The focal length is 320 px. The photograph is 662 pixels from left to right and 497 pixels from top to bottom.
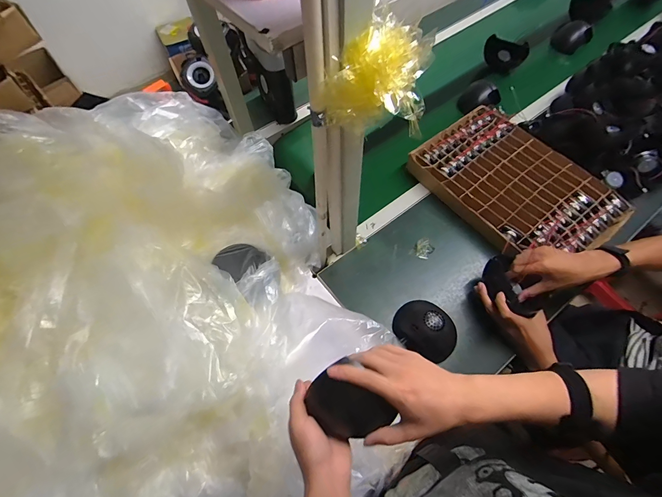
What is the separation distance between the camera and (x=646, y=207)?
2.797 ft

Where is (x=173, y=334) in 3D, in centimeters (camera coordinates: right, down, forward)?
(-20.8, 11.3, 42.9)

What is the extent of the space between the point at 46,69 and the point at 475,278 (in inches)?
93.67

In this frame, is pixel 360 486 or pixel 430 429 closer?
pixel 430 429

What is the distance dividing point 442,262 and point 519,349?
0.238 metres

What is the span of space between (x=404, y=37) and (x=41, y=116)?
22.97 inches

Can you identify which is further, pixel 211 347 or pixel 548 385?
pixel 211 347

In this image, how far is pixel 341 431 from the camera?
1.255 feet

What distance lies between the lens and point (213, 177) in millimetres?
813

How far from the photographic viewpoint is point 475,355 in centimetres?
67.3

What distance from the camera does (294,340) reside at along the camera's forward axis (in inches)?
21.60

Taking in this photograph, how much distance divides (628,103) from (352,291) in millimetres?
859

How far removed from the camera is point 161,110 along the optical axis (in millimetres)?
793

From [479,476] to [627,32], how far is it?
1727mm

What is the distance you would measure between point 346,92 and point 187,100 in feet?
2.114

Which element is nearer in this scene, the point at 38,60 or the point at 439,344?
the point at 439,344

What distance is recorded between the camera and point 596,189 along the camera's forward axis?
78.5cm

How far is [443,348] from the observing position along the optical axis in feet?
2.099

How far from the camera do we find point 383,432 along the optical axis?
0.362 metres

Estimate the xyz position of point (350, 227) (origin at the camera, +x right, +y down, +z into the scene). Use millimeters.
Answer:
(42, -45, 699)

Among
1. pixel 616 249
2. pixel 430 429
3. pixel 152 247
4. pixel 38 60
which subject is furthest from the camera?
pixel 38 60

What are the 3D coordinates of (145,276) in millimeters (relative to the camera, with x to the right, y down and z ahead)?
(-271, 40, 472)

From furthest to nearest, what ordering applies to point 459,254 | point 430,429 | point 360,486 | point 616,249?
point 459,254, point 616,249, point 360,486, point 430,429
